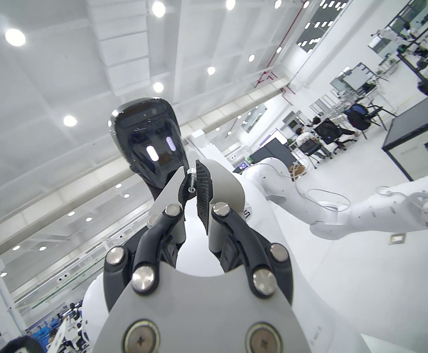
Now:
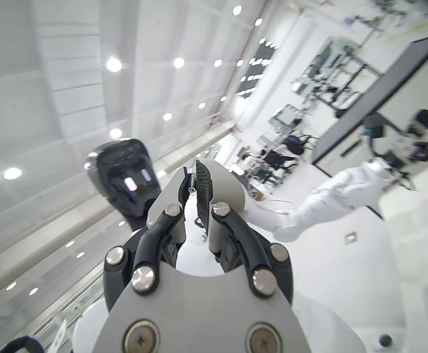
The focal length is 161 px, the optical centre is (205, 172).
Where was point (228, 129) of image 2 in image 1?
[278, 88]
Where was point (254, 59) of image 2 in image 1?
[326, 1]
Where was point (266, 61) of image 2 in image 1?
[342, 5]
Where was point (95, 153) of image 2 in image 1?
[117, 113]
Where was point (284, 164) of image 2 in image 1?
[339, 138]
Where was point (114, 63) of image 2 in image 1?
[159, 7]
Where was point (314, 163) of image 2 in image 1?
[384, 148]
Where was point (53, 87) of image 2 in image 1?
[100, 36]
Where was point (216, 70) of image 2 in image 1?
[275, 12]
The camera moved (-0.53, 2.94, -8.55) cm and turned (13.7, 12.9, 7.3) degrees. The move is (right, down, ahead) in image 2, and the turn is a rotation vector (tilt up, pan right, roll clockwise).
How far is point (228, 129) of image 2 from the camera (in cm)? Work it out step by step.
Same point in image 1: (278, 88)
Lens distortion: too large to triangulate
Estimated depth ≈ 680.9 cm
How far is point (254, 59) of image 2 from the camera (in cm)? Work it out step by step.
Same point in image 1: (326, 1)
Lens distortion: too large to triangulate
Estimated depth ≈ 539.5 cm
